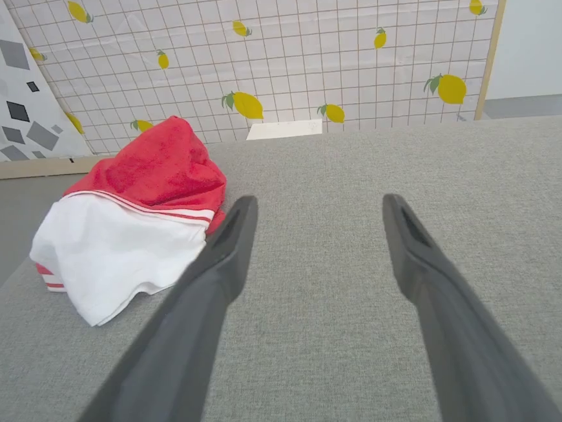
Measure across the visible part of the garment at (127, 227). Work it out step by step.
Real span ≈ 18.5 cm
Opposite edges: (45, 283), (217, 168)
Span in the image = √((217 − 45)² + (283 − 168)²) = 207 px
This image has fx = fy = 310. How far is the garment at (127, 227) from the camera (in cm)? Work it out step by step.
Depth = focal length × real span ÷ span in the image = 310 × 18.5 ÷ 207 = 27.7 cm
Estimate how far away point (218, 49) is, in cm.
85.2
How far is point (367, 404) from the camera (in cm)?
17.8
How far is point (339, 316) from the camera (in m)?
0.22
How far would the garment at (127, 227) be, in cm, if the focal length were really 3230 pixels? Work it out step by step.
Depth = focal length × real span ÷ span in the image = 3230 × 18.5 ÷ 207 = 288.7 cm
